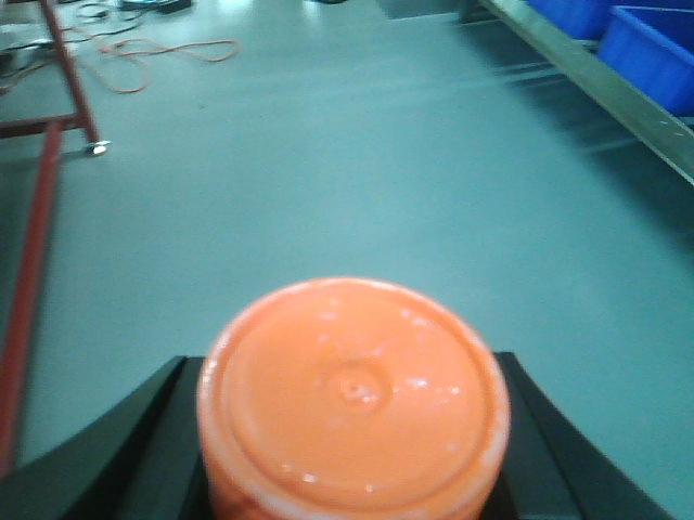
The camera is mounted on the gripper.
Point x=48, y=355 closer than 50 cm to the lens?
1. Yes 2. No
2. No
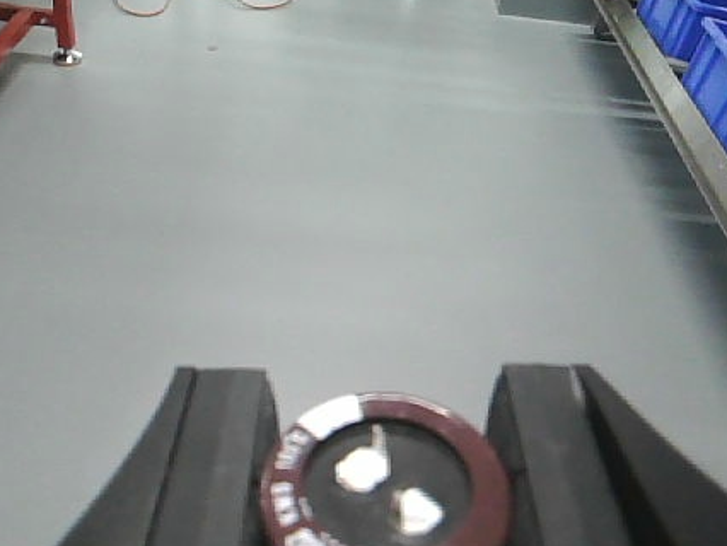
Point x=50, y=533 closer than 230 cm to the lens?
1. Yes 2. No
1. Yes
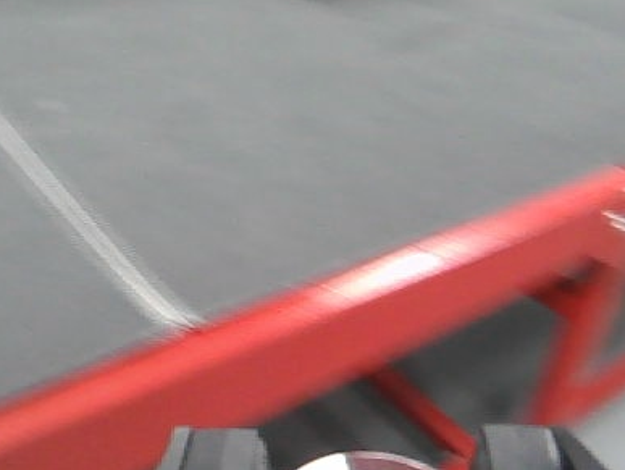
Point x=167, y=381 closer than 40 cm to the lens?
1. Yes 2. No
2. No
